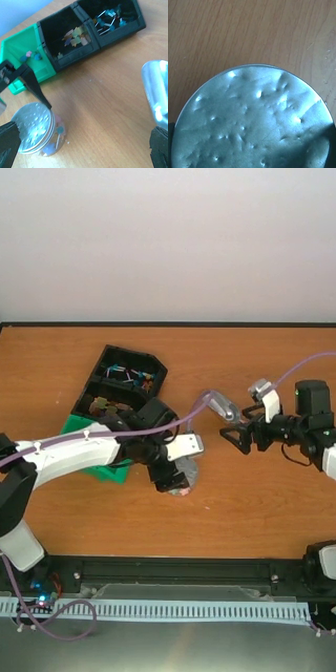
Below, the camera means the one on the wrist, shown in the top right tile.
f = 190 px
Input: whats the distance to the round dented silver lid at column 252, row 120 from the gripper fingers
Measure in meters.
Output: ~0.011 m.
